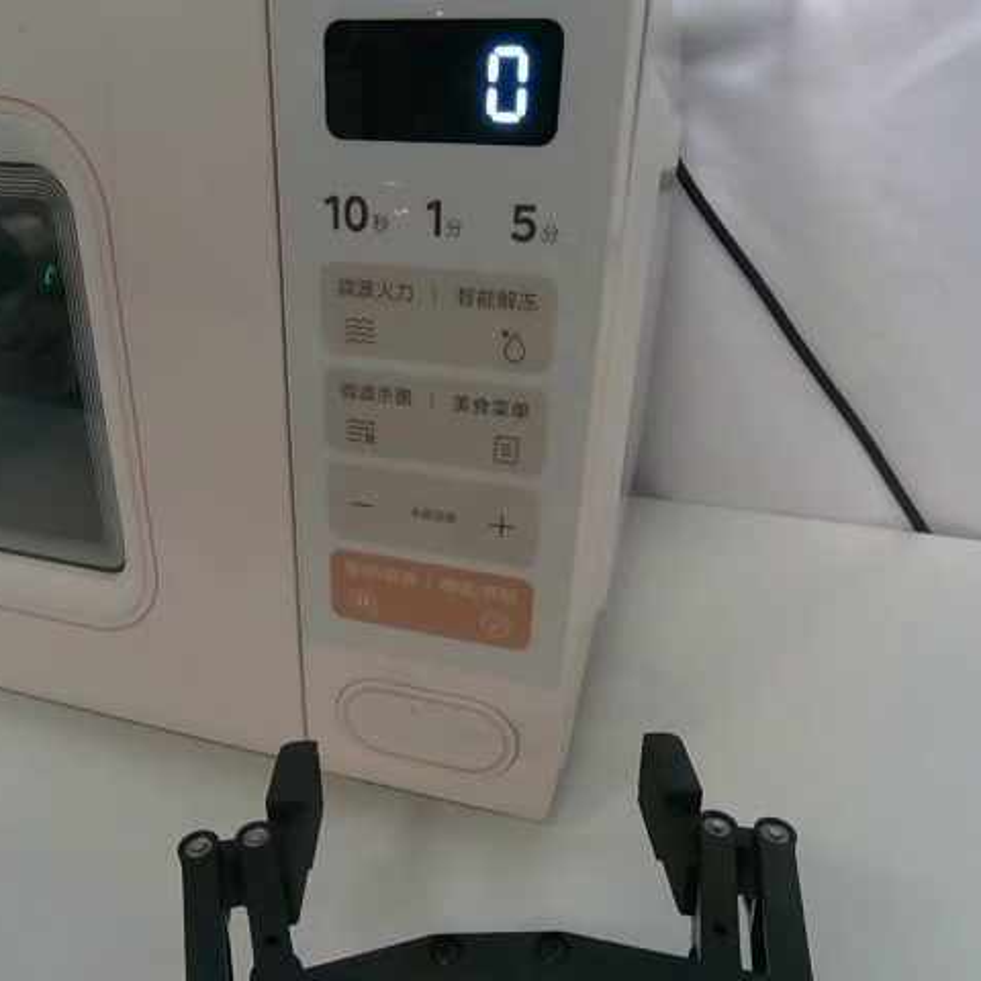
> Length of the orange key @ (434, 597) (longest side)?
Best guess, 59 mm.
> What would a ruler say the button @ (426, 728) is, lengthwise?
Probably 57 mm.
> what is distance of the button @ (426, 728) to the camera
Maybe 246 mm.
